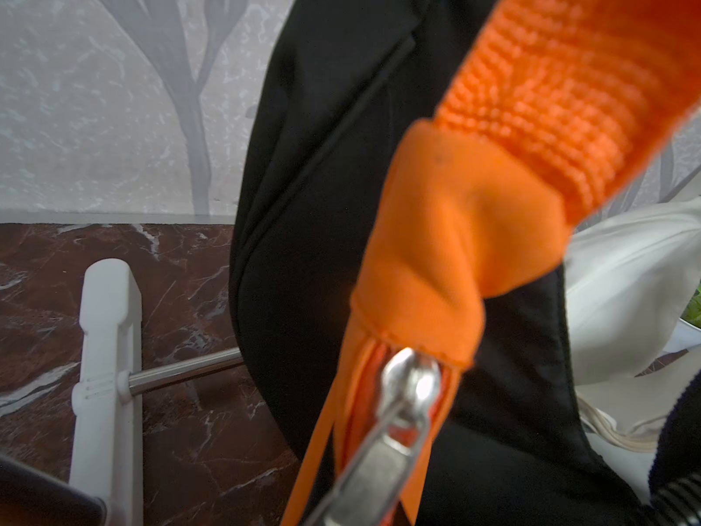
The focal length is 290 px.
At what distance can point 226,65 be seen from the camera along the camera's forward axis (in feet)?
1.032

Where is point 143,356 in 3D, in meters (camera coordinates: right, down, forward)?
(-0.188, 0.080, 0.271)

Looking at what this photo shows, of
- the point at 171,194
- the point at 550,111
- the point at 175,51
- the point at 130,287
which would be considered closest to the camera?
the point at 550,111

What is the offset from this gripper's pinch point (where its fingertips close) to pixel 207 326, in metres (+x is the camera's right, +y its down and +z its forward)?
(-0.147, 0.011, 0.207)

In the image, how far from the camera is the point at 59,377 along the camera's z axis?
245mm

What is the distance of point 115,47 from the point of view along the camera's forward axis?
278mm

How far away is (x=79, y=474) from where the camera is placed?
0.605ft

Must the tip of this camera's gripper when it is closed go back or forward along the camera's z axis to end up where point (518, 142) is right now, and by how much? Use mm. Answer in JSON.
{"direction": "back", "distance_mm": 44}

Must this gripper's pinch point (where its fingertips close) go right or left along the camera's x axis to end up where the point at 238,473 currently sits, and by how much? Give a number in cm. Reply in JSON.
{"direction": "left", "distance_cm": 8.9}

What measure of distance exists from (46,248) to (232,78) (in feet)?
0.843

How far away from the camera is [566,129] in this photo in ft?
0.158

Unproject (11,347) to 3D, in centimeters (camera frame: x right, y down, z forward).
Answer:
(-28.3, 6.6, 25.0)

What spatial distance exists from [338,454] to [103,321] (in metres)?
0.262

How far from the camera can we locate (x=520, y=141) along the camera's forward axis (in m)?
0.051

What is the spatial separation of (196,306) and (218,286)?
0.032 meters

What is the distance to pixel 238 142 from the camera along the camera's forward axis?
37.2 centimetres

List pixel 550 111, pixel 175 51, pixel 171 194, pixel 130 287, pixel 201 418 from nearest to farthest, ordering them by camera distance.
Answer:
1. pixel 550 111
2. pixel 201 418
3. pixel 130 287
4. pixel 175 51
5. pixel 171 194

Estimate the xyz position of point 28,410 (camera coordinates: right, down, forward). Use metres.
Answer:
(-0.244, 0.105, 0.227)

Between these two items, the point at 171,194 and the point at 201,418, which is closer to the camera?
the point at 201,418

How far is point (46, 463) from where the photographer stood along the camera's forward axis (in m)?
0.210

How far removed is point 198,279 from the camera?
0.335 metres

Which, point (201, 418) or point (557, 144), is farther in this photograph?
point (201, 418)

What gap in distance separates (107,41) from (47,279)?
0.719 ft

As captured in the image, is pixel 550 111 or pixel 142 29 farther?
pixel 142 29

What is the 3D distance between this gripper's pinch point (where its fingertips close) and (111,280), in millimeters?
276

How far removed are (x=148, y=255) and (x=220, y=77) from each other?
202 mm

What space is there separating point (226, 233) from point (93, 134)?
16.2 centimetres
